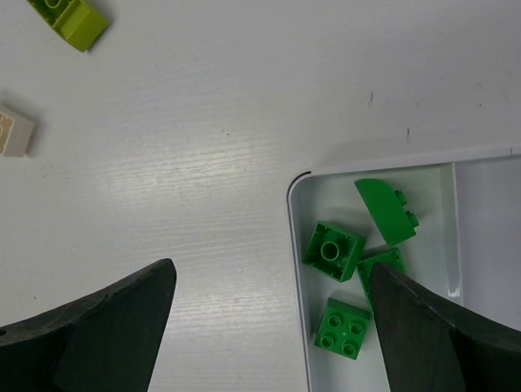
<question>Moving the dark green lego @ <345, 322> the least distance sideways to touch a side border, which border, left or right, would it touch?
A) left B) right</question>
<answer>B</answer>
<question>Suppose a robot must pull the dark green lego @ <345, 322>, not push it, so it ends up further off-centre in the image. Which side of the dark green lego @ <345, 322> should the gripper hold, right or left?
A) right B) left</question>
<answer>A</answer>
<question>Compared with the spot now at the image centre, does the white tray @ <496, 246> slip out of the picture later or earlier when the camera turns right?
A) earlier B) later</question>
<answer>B</answer>
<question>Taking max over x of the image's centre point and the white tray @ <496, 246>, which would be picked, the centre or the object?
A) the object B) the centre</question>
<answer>A</answer>
